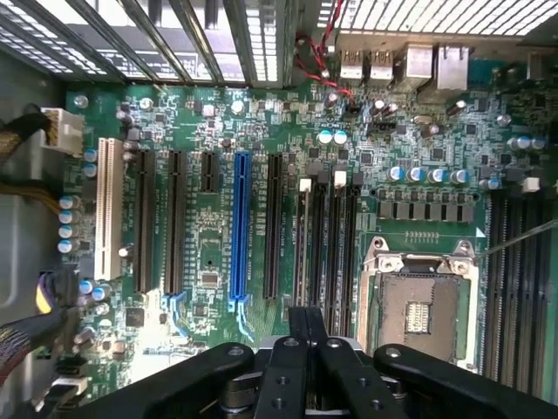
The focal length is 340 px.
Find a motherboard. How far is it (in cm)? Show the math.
Pixel: (223, 209)
Opposite edges: (60, 242), (493, 217)
Span in pixels = sqrt((493 - 60)^2 + (242 - 217)^2) = 434 px
Real span: about 27.4 cm
Depth = focal length * real span / span in pixels = 340 * 27.4 / 434 = 21.5 cm
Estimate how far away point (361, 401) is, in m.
0.076
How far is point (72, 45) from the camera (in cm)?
16.8
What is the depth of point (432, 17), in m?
0.163
